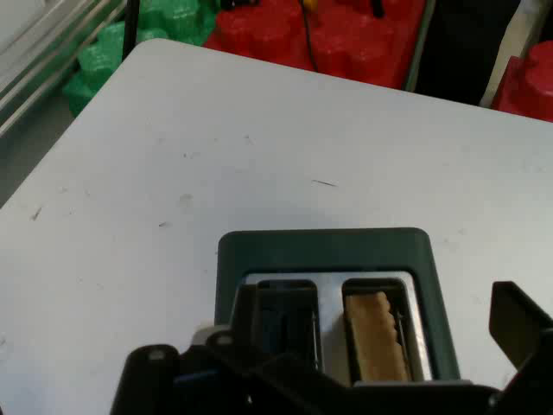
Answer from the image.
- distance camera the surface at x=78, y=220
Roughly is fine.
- 0.53 meters.
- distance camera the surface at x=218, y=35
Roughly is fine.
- 0.87 meters.
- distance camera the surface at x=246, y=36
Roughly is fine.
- 0.84 meters.
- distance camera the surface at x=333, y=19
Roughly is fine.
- 0.86 meters.
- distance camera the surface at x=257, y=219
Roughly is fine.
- 0.53 meters.
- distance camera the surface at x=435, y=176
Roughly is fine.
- 0.57 meters.
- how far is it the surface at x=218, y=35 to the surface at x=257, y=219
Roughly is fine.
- 0.46 meters.
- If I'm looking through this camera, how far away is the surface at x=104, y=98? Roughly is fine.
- 0.65 meters.
